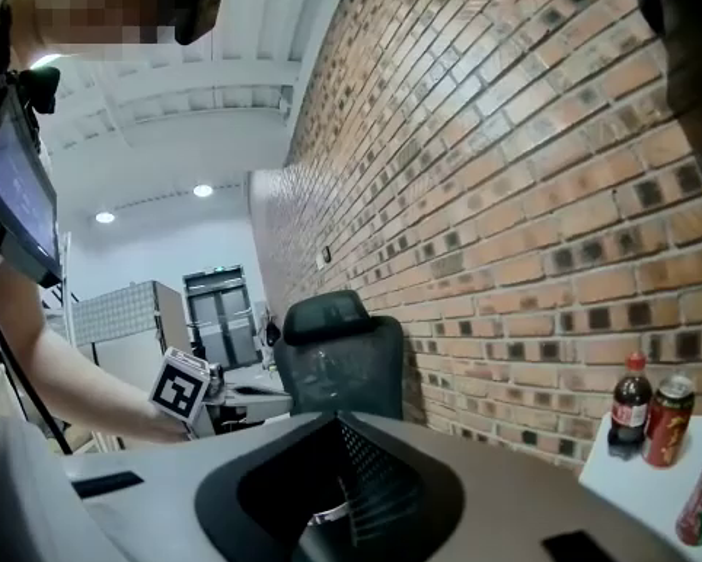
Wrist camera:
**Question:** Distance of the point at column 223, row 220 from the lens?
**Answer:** 5.396 metres

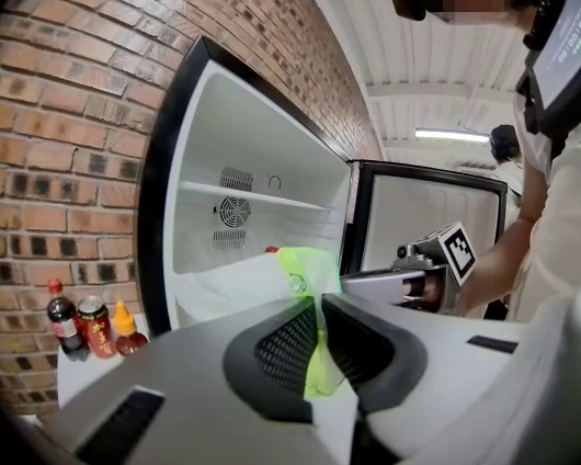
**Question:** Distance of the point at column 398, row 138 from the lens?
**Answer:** 2.554 metres

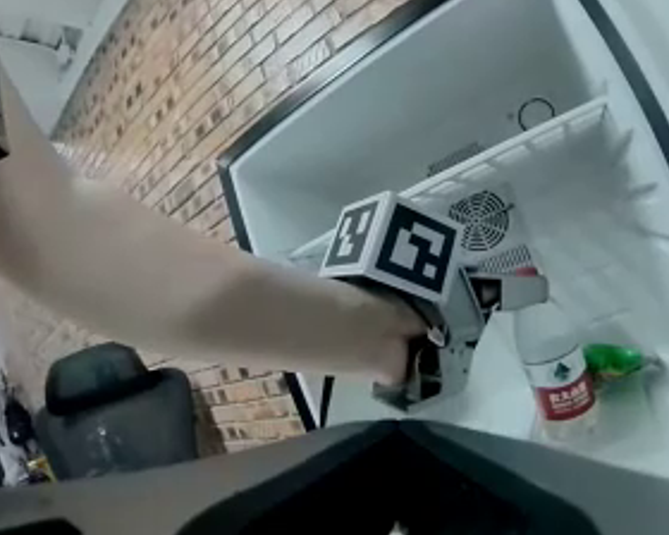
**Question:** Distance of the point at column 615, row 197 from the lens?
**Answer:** 0.320 metres

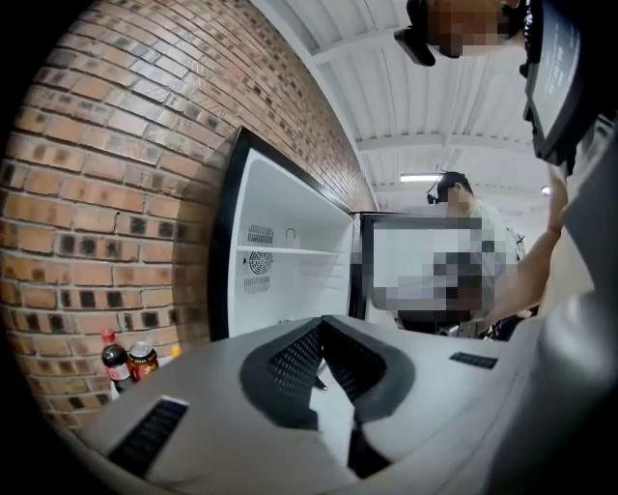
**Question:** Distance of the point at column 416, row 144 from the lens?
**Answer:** 1.700 metres

